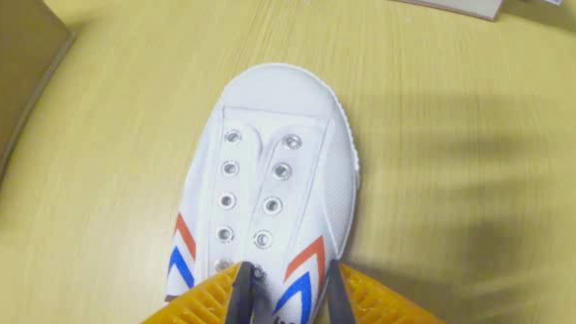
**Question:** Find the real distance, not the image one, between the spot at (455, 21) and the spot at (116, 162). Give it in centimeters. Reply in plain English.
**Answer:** The real-world distance between the spot at (455, 21) and the spot at (116, 162) is approximately 31.7 cm.

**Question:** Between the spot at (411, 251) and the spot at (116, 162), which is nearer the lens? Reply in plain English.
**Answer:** The nearer to the camera, of the spot at (116, 162) and the spot at (411, 251), is the spot at (411, 251).

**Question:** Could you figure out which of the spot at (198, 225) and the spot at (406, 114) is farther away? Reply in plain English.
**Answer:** From the camera's viewpoint, the farther of the spot at (198, 225) and the spot at (406, 114) is the spot at (406, 114).

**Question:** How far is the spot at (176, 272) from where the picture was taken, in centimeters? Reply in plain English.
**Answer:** The spot at (176, 272) has a depth from the camera of 15.4 cm.

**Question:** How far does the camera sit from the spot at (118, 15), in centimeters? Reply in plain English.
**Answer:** The spot at (118, 15) appears at a camera distance of 29.8 cm.

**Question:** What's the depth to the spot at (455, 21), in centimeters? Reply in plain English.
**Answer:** Seen from the camera, the spot at (455, 21) lies at a depth of 23.3 cm.

